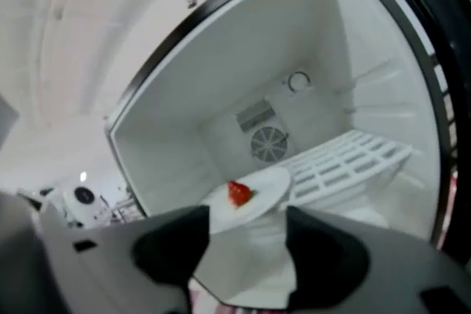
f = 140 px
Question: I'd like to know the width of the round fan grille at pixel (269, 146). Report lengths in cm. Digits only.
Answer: 8.2

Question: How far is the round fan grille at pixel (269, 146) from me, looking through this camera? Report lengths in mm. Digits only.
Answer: 308

